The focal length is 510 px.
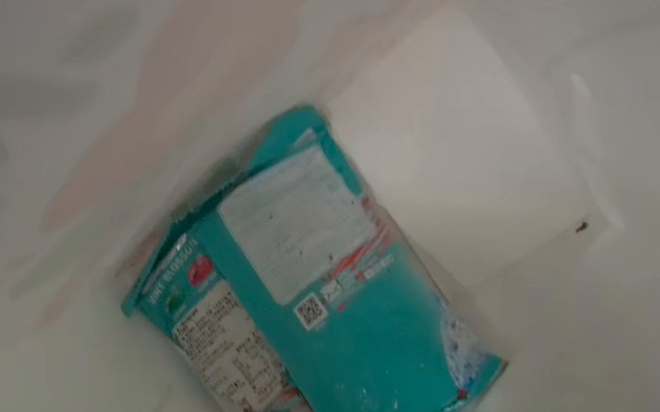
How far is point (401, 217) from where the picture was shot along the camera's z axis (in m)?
0.29

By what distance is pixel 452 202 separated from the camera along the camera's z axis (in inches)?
11.00

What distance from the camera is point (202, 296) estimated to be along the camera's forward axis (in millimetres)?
244

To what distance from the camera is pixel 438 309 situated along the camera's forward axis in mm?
250

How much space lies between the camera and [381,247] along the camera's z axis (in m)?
0.25

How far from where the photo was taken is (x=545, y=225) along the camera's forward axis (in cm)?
25.7

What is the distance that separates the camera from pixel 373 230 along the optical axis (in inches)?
10.01
